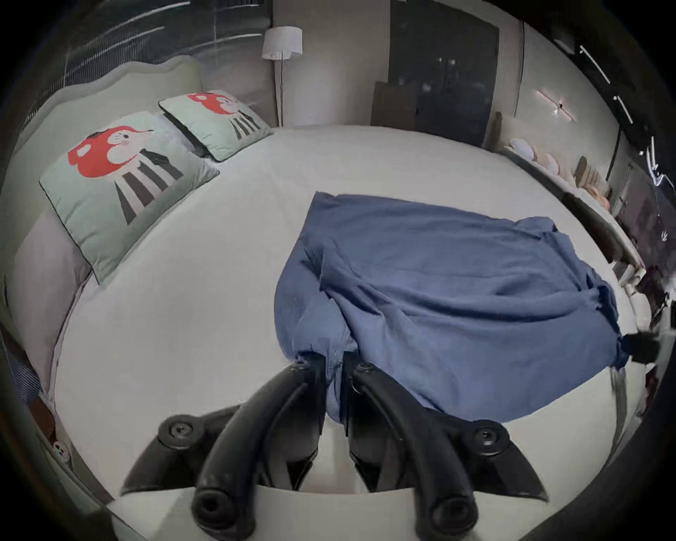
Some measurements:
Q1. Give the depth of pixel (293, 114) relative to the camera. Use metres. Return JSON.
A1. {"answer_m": 1.938}

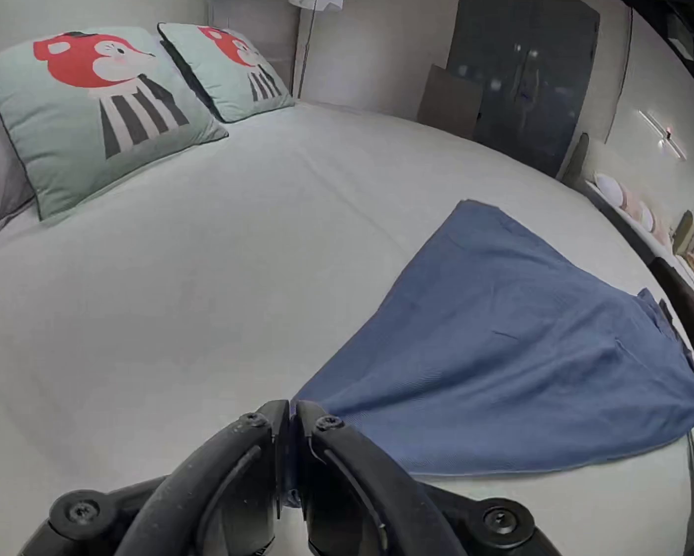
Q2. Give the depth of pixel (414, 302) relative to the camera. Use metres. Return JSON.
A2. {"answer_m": 0.233}

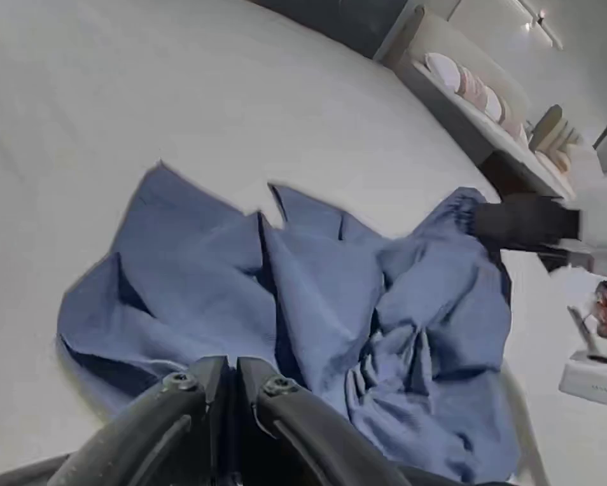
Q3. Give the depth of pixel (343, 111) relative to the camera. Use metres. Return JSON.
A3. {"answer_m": 0.632}

